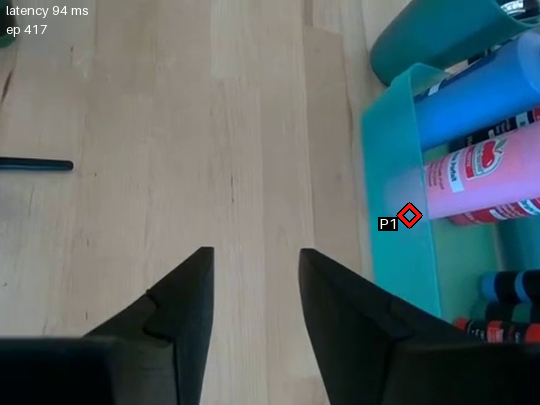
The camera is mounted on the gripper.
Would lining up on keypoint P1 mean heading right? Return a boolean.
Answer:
true
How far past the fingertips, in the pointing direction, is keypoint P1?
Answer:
Something like 17 centimeters.
